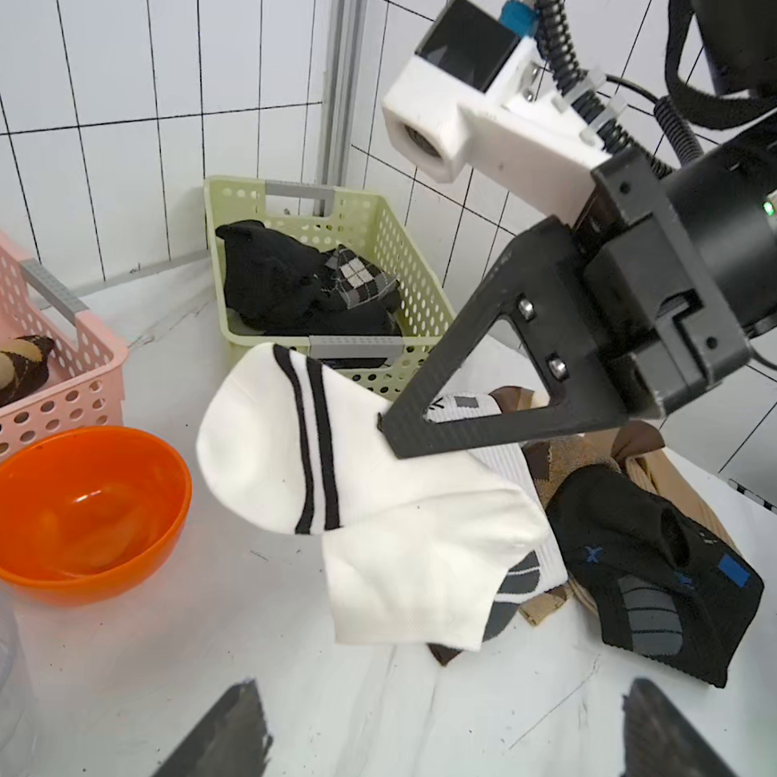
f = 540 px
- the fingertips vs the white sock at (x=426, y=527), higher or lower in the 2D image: lower
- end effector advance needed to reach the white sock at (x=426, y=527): 0.092 m
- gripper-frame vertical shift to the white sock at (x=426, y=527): 0.040 m down
